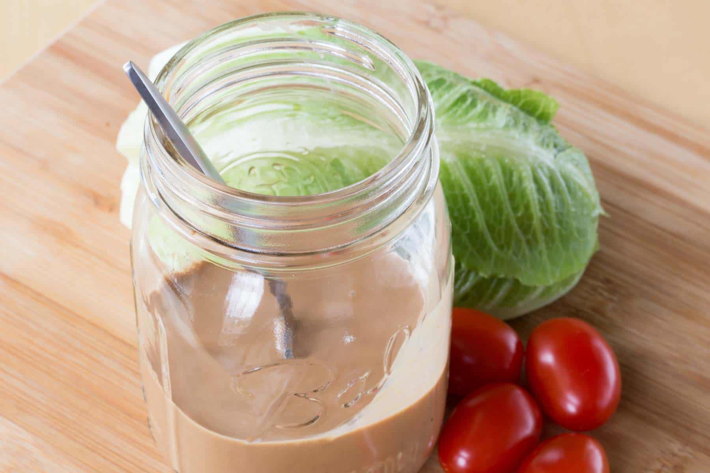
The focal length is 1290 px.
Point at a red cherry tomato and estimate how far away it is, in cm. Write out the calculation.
Pixel: (572, 373)
Edge pixels: (548, 321), (596, 427)
Apparent span = sqrt((596 - 548)**2 + (427 - 321)**2) = 116 px
Physical span ~ 4.0 cm
Depth = focal length * physical span / apparent span = 1290 * 4.0 / 116 = 44.5 cm
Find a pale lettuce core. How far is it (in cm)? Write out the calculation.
Pixel: (479, 179)
Edge pixels: (124, 130), (599, 211)
Apparent span = sqrt((599 - 124)**2 + (211 - 130)**2) = 482 px
Physical span ~ 17.6 cm
Depth = focal length * physical span / apparent span = 1290 * 17.6 / 482 = 47.1 cm
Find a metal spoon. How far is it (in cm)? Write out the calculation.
Pixel: (206, 169)
Edge pixels: (132, 61), (292, 356)
Apparent span = sqrt((292 - 132)**2 + (356 - 61)**2) = 336 px
Physical span ~ 8.9 cm
Depth = focal length * physical span / apparent span = 1290 * 8.9 / 336 = 34.2 cm
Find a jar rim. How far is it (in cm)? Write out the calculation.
Pixel: (305, 210)
Edge pixels: (142, 155), (432, 129)
Apparent span = sqrt((432 - 142)**2 + (155 - 129)**2) = 291 px
Physical span ~ 7.6 cm
Depth = focal length * physical span / apparent span = 1290 * 7.6 / 291 = 33.7 cm
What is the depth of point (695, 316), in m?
0.48
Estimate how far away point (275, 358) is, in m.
0.36
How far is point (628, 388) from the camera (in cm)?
46.0
